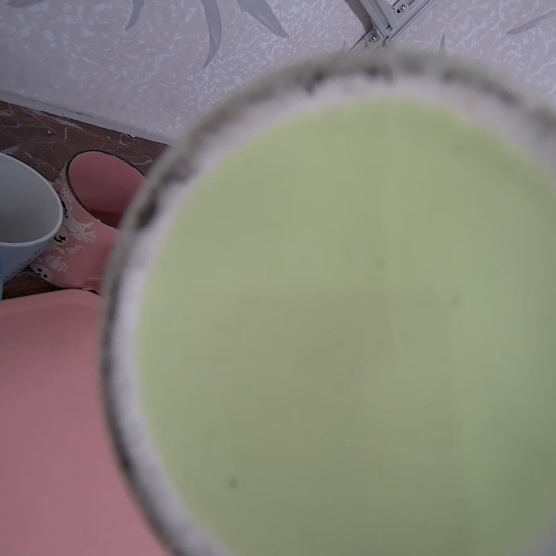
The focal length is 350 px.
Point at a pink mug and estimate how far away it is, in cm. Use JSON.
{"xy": [98, 182], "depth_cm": 34.7}
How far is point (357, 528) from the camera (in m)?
0.074
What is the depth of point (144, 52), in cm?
49.2
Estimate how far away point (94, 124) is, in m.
0.512
